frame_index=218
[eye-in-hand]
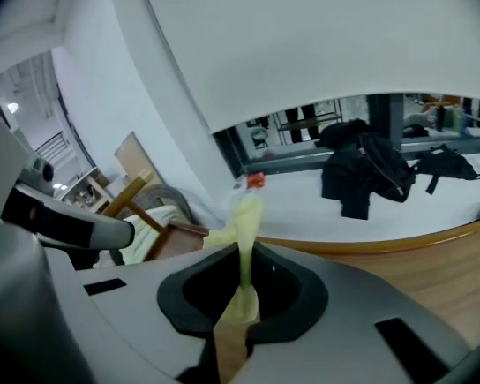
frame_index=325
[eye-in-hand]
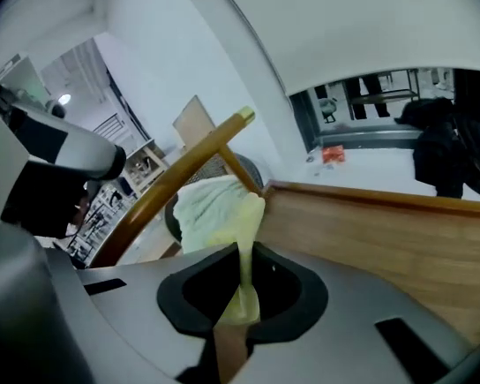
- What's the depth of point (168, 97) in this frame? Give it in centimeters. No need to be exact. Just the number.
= 79
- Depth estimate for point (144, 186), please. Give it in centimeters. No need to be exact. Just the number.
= 135
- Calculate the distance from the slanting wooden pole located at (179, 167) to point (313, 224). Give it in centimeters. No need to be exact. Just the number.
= 17
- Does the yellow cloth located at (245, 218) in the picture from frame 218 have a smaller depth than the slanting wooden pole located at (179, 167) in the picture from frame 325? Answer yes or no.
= Yes.
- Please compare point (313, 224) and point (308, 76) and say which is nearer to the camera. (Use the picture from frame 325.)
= point (313, 224)
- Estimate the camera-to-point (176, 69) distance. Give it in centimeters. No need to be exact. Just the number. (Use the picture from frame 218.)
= 48
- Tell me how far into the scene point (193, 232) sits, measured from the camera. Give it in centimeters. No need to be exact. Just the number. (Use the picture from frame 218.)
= 26
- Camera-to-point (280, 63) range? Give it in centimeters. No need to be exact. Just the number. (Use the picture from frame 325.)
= 41
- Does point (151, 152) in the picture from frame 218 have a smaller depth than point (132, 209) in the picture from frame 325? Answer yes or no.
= No.
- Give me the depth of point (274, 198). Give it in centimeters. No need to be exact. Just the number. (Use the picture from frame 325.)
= 21
